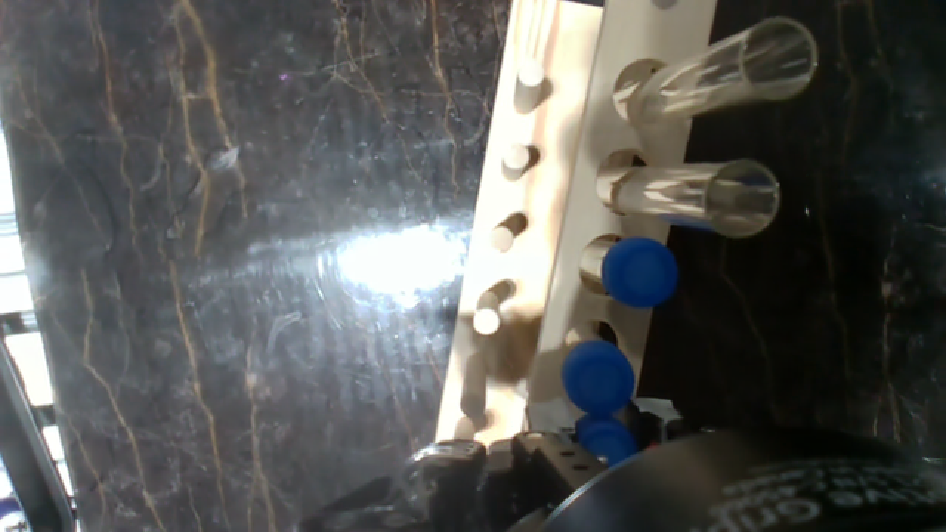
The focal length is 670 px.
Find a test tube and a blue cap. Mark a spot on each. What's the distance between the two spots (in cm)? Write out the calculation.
Test tube: at (720, 198), depth ≈ 14.5 cm
Blue cap: at (639, 266), depth ≈ 19.4 cm
Difference across the image ≈ 1.6 cm
Depth difference = 19.4 − 14.5 = 4.9 cm
Total distance = √(difference across the image² + depth difference²) = √(1.6² + 4.9²) = 5.2 cm
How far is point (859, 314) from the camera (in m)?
0.309
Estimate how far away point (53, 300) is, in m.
0.306
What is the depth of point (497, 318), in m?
0.287
